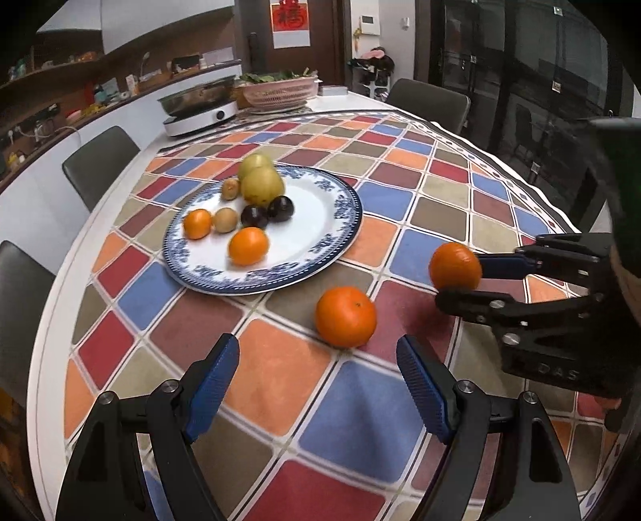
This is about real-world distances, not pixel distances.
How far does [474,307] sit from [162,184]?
48.2cm

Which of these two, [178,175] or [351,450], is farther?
[178,175]

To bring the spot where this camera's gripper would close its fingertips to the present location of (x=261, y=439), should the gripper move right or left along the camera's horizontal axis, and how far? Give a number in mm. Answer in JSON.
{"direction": "left", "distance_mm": 34}

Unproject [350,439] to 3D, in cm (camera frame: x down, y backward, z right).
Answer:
(9.9, -12.2, 2.0)

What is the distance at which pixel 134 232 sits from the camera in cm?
27.2

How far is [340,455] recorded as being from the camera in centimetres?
11.6

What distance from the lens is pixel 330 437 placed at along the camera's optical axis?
12.4 cm

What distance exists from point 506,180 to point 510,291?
0.947 ft

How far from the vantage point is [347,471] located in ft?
0.36

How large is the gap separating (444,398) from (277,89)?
0.73 m

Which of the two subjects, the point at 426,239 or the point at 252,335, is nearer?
the point at 252,335

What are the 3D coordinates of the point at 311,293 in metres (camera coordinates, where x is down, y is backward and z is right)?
(0.017, -0.194, -0.005)

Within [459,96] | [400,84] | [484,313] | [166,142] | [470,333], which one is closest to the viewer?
[484,313]

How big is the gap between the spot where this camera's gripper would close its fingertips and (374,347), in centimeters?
5.3

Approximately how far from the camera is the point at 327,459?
11.4 centimetres

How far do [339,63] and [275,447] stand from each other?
256.2cm

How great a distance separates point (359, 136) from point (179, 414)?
1.669 feet

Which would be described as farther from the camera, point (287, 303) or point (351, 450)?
point (287, 303)

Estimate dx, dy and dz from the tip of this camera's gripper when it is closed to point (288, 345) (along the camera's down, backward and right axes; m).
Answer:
(0.016, -0.036, -0.020)

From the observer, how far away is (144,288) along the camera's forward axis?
0.675ft

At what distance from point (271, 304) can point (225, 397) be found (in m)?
0.08

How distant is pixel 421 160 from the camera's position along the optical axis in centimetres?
35.8

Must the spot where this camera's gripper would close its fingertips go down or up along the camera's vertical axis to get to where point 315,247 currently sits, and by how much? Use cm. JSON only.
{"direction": "up", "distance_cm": 5.6}

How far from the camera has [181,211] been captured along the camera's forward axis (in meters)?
0.27

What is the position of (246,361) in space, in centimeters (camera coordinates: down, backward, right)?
(6.2, -15.9, -5.0)

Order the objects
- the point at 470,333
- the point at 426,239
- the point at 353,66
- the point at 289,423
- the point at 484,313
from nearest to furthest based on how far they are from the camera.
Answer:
the point at 484,313 → the point at 289,423 → the point at 470,333 → the point at 426,239 → the point at 353,66

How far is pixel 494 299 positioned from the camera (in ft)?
0.35
